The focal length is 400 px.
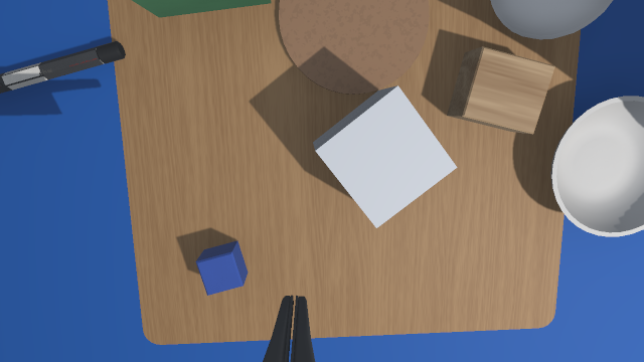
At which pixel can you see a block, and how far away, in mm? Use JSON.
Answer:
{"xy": [383, 154], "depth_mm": 217}

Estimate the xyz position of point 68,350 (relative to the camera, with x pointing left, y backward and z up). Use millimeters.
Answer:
(180, -288, -121)

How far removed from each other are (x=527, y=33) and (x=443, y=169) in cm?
9.4

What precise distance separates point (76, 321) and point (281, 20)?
249 millimetres

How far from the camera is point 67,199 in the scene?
26.9 centimetres

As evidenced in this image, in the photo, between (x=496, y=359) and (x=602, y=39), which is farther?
(x=496, y=359)

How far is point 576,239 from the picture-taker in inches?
11.45

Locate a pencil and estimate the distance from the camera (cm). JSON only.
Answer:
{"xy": [61, 66], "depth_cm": 24.4}

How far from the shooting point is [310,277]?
286mm

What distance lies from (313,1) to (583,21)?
151mm

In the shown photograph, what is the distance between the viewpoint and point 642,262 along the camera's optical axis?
0.296 m

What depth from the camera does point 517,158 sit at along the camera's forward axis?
0.912ft

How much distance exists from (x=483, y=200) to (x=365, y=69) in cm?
12.2

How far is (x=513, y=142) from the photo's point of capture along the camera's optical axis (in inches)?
10.86

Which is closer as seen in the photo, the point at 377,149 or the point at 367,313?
the point at 377,149

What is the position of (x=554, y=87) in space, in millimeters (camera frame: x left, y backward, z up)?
(-156, -270, 62)

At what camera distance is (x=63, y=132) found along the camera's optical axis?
0.261 meters

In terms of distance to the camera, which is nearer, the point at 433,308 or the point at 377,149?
the point at 377,149

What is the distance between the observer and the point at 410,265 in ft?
0.946

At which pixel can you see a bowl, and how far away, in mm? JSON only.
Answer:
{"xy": [603, 168], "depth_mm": 278}
